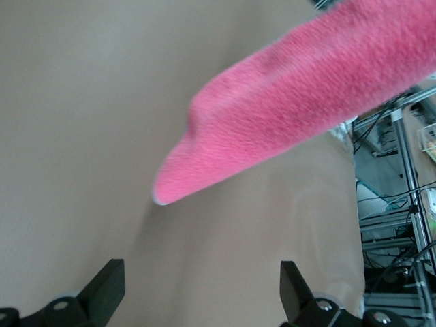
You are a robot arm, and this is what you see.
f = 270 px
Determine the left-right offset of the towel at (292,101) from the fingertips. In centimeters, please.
6.3 centimeters to the right
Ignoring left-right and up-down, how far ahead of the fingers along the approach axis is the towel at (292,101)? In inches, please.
1.5 inches
